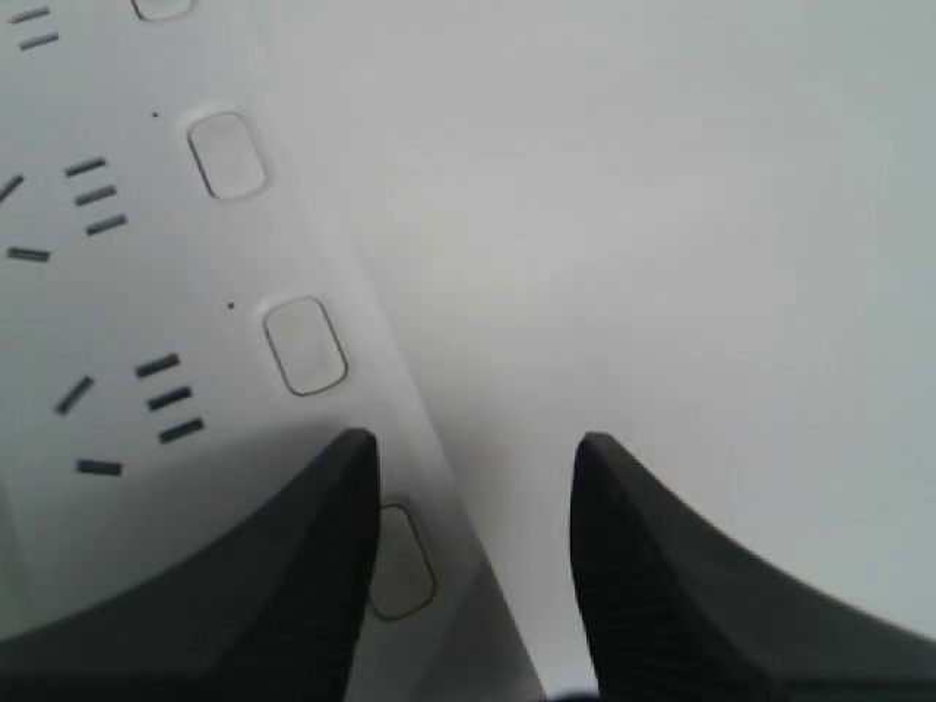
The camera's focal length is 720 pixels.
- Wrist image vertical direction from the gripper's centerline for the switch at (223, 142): up
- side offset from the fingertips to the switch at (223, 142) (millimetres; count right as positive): -49
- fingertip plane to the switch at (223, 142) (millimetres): 47
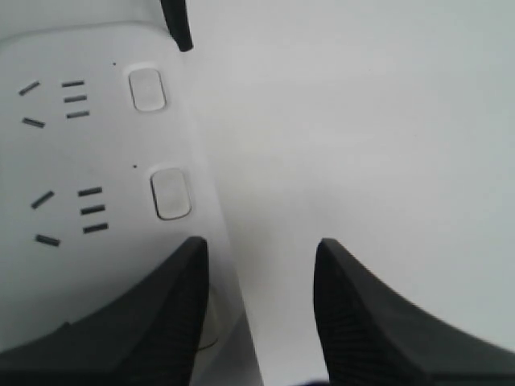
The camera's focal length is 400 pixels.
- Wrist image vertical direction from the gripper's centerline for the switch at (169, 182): up
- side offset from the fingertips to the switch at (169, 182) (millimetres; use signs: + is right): -32
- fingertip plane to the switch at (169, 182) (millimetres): 31
